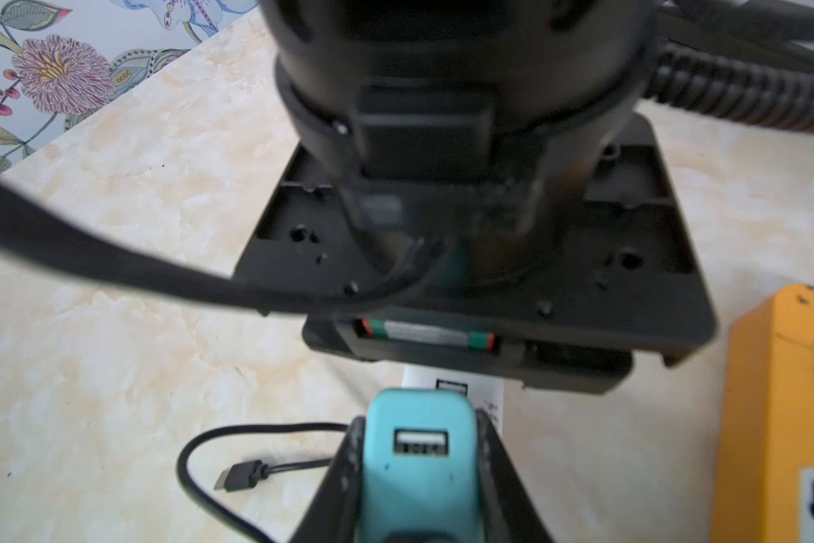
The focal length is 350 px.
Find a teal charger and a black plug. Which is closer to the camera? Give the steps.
Teal charger: pixel (420, 437), depth ≈ 8.0 cm
Black plug: pixel (241, 477), depth ≈ 15.6 cm
Compare the depths: 8.0 < 15.6
Answer: teal charger
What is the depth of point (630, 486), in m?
0.13
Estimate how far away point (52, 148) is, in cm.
36.9
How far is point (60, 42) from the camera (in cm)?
39.8
